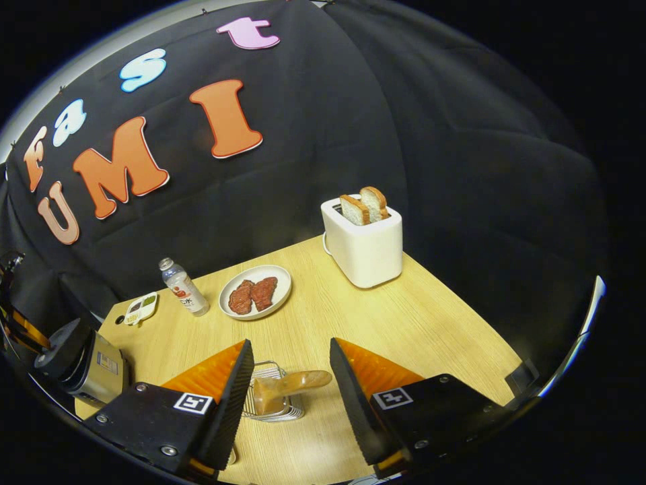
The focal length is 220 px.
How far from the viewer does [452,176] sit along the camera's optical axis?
576mm

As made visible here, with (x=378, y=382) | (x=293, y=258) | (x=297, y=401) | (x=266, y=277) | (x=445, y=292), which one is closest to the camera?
(x=378, y=382)

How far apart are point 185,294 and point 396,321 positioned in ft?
1.621

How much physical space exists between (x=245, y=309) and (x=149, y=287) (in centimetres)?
54.3

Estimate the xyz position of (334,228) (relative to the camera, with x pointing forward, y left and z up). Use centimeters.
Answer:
(47.6, -2.7, 3.4)

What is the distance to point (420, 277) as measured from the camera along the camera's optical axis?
46.0 centimetres

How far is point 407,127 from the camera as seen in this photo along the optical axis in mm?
613

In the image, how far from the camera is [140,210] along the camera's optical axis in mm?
528

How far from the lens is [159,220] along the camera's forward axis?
571 millimetres

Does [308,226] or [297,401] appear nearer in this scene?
[297,401]

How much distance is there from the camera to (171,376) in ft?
1.006

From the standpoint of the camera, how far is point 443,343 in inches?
11.62

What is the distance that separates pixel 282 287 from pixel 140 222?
1.831 ft

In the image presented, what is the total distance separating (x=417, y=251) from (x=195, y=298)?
828mm

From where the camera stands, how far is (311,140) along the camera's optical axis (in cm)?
61.8

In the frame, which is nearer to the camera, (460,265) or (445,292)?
(445,292)

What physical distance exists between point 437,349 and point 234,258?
2.285 ft

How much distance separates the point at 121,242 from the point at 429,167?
3.737 ft

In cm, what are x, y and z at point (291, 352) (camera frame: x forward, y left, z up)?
(35.8, 5.1, -23.5)

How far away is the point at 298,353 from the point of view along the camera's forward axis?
13.86 inches

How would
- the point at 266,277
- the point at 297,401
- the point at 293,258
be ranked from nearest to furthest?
the point at 297,401, the point at 266,277, the point at 293,258

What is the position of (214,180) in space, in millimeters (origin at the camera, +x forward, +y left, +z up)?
(589, 330, 222)

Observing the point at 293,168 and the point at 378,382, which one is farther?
the point at 293,168
